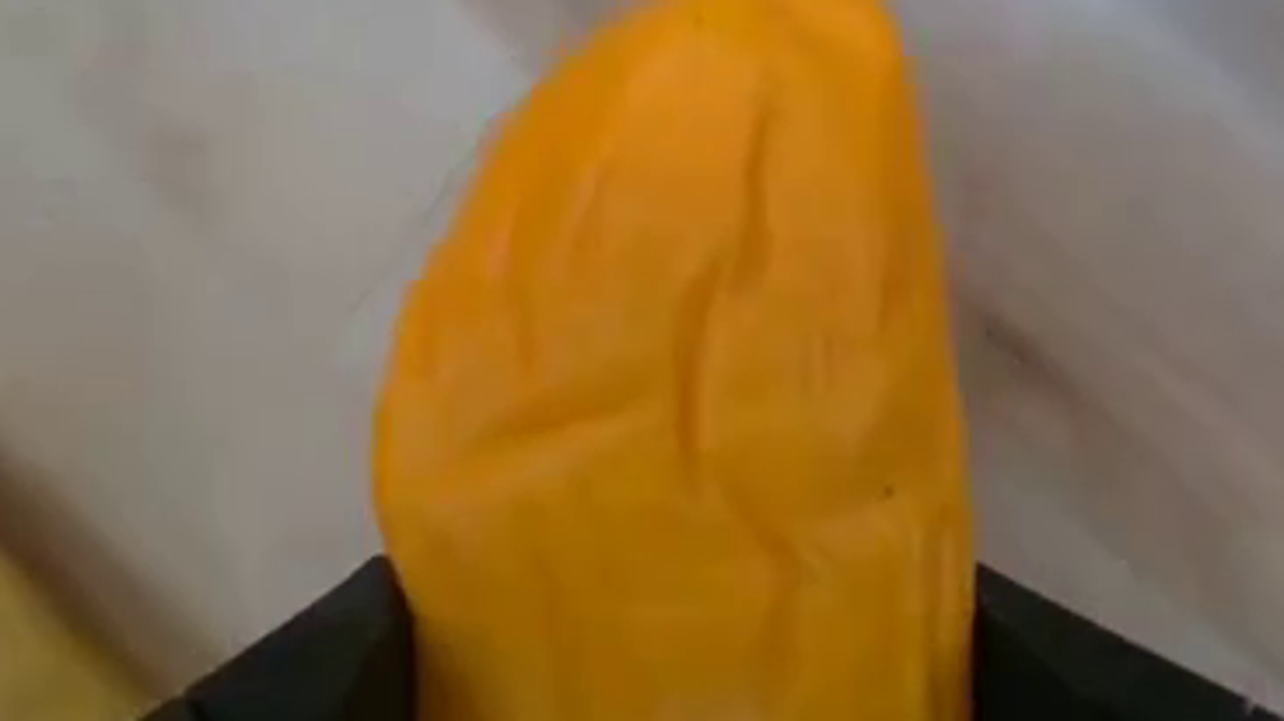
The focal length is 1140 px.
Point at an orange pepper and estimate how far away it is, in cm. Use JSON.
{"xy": [673, 491], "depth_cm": 8.9}
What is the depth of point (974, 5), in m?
0.119
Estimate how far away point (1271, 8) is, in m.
0.113
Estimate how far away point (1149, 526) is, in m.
0.125
